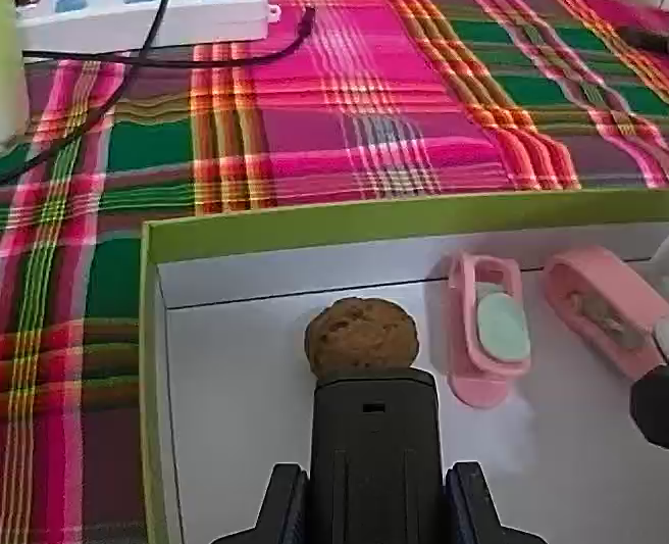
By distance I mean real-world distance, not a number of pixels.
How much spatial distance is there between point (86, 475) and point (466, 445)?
4.03 inches

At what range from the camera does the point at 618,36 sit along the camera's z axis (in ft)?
1.323

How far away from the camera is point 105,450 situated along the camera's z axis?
155 mm

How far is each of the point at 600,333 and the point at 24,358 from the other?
178 mm

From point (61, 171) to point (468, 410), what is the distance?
184 millimetres

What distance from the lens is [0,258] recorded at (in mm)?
203

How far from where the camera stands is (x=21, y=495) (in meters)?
0.144

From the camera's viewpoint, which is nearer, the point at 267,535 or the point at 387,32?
the point at 267,535

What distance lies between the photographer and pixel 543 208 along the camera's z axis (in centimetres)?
19.1

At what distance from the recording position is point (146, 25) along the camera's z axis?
31.0 cm

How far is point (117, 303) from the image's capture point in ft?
0.624

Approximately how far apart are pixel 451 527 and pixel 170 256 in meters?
0.109

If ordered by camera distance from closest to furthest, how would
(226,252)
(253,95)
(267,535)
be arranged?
(267,535)
(226,252)
(253,95)

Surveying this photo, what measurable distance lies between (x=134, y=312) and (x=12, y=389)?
1.77 inches

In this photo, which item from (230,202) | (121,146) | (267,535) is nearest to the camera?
(267,535)

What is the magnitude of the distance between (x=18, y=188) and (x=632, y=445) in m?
0.242

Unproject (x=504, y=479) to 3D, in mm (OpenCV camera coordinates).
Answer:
(45, 55, 156)

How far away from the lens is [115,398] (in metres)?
0.166

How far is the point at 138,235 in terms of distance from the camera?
213 mm

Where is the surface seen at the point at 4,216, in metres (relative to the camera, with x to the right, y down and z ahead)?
(-0.128, -0.023, 0.219)

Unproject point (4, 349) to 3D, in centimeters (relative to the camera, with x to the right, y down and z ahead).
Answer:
(-10.3, 2.2, 17.6)

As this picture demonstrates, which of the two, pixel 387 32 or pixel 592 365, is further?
pixel 387 32
